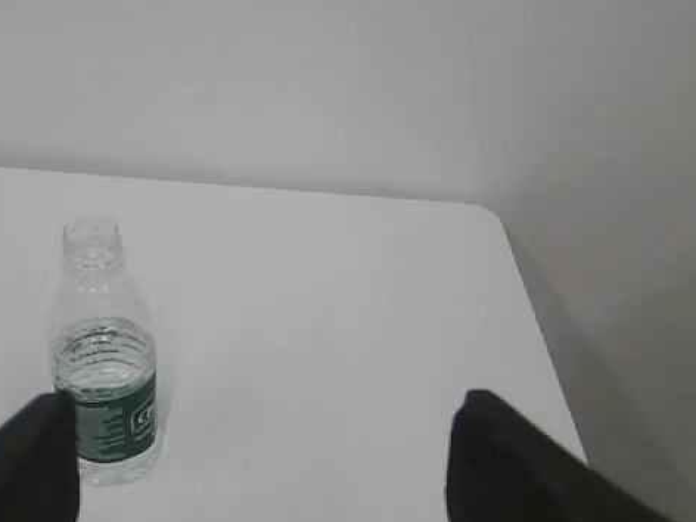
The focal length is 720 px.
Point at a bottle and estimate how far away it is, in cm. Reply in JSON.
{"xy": [102, 331], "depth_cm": 39.1}
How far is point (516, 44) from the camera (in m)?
0.618
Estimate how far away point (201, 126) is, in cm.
69.8
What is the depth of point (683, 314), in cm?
79.7
